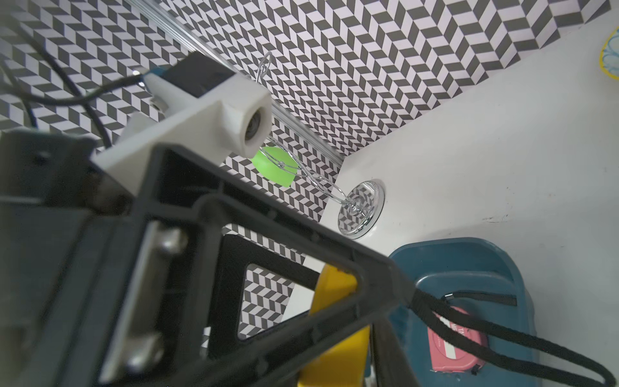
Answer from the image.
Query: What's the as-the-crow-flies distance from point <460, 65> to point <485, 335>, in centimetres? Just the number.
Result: 42.5
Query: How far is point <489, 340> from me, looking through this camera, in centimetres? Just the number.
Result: 22.0
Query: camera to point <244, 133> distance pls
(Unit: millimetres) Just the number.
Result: 112
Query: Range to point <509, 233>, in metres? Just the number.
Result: 0.253
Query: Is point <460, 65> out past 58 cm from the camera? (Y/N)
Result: N
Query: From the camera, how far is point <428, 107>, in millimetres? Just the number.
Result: 500
